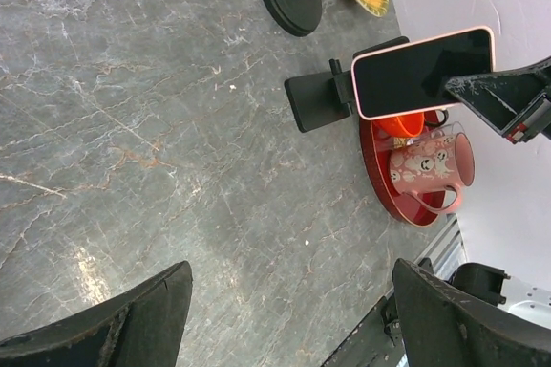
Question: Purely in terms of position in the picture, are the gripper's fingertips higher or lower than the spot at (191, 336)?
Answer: higher

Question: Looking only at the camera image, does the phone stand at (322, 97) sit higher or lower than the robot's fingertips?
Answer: higher

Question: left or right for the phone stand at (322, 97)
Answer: right

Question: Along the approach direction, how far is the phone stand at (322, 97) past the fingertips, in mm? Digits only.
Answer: 384

